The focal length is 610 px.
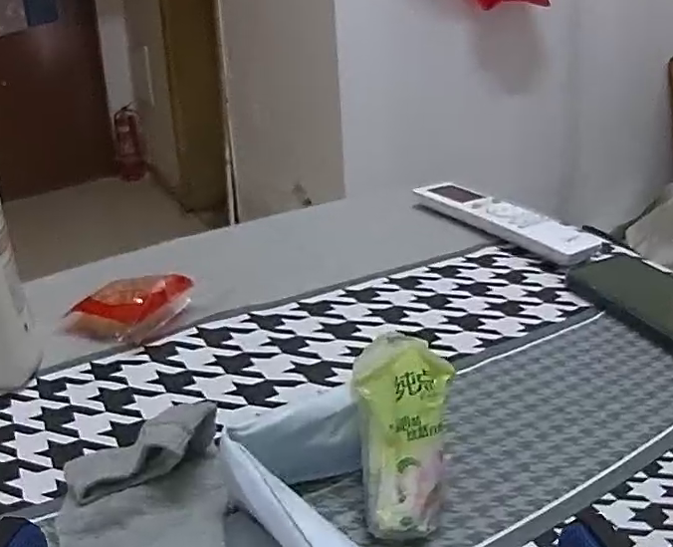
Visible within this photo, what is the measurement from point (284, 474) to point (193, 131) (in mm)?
2699

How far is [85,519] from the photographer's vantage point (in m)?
0.228

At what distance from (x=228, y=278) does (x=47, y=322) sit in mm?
141

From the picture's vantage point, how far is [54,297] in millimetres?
448

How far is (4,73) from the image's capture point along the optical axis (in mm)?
3163

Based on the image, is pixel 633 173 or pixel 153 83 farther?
pixel 153 83

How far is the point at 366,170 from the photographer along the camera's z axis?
1484 mm

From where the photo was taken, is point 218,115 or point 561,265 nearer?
point 561,265

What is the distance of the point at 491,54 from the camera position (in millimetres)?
1526

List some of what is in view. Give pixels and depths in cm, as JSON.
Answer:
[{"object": "green tissue pack", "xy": [403, 445], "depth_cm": 22.5}, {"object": "white remote", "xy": [506, 221], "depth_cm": 49.7}, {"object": "folded blue face mask", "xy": [307, 515], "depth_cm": 19.0}, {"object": "red packet", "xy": [127, 306], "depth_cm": 38.1}, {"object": "grey sock", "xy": [152, 535], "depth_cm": 22.0}]

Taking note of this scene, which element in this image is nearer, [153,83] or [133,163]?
[153,83]

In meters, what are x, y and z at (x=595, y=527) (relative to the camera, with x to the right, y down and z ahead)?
(0.048, 0.045, 0.097)

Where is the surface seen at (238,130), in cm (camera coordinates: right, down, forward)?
(-32.9, -49.4, 204.4)

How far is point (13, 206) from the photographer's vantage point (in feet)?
10.959

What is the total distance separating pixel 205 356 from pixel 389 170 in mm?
1204

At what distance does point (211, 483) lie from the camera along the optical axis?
0.253 metres

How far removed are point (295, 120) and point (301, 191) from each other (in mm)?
203

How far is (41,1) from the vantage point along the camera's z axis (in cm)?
311.6
